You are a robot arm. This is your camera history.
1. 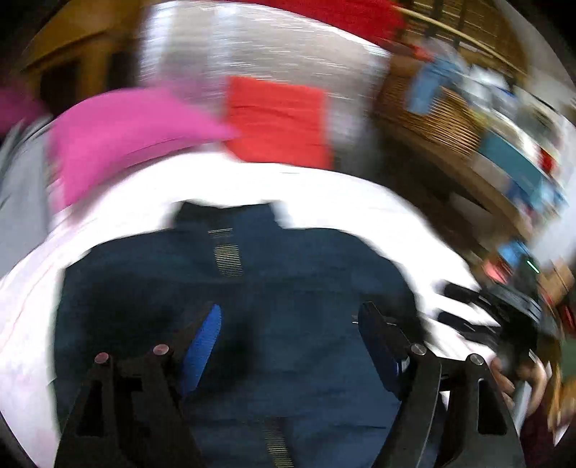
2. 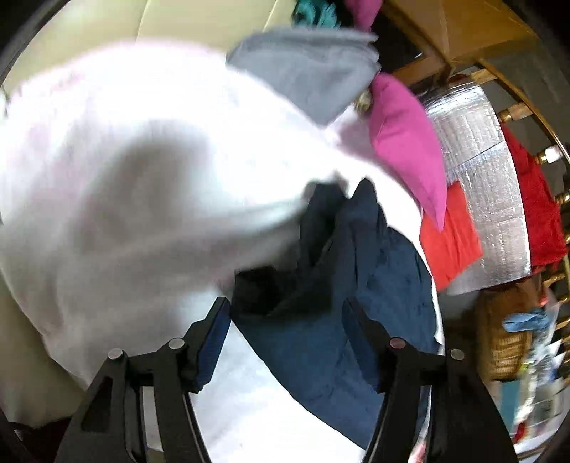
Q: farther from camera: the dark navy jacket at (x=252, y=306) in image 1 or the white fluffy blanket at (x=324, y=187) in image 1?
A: The white fluffy blanket.
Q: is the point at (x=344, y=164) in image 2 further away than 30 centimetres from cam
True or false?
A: True.
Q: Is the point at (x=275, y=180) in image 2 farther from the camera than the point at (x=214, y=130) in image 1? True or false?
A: False.
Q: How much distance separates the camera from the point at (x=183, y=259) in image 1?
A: Roughly 27.8 centimetres.
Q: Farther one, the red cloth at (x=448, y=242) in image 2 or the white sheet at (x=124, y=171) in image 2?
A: The red cloth.
